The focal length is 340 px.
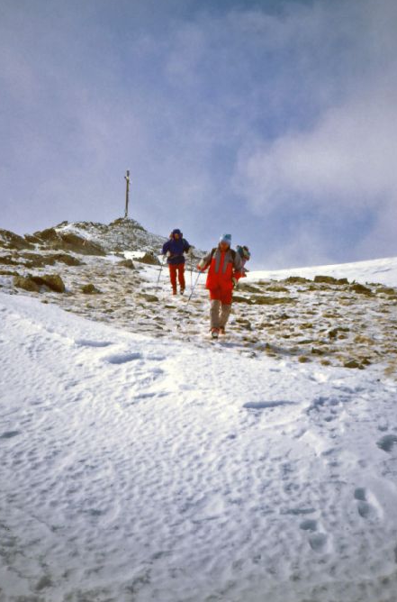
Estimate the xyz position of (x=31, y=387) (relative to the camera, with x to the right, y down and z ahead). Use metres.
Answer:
(-1.82, 0.93, 3.72)

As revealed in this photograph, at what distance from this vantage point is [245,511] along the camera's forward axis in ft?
7.25

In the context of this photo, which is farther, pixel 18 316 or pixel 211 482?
pixel 18 316

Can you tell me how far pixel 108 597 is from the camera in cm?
165

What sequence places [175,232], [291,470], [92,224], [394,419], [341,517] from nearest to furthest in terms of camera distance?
[341,517]
[291,470]
[394,419]
[175,232]
[92,224]

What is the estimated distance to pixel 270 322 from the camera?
764cm

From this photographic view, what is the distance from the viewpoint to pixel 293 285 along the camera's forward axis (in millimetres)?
13778

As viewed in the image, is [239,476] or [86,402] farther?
[86,402]

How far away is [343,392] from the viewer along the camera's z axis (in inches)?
146

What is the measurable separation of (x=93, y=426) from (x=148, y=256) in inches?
772

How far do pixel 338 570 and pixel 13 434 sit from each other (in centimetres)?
253

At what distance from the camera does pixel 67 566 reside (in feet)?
5.88

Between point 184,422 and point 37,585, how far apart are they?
164cm

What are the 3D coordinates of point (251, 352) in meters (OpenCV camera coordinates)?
(0.85, 0.82, 5.58)

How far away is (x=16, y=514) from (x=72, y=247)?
22.4 metres

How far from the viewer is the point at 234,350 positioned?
225 inches

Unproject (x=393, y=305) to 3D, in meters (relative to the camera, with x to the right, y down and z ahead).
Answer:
(5.05, 0.08, 8.97)

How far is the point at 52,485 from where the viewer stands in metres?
2.36

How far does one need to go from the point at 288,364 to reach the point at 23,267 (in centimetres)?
1061

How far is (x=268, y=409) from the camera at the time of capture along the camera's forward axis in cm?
338

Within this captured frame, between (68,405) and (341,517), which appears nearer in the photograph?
(341,517)

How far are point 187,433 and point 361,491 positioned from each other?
1.34 meters

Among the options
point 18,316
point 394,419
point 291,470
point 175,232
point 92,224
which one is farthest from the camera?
point 92,224
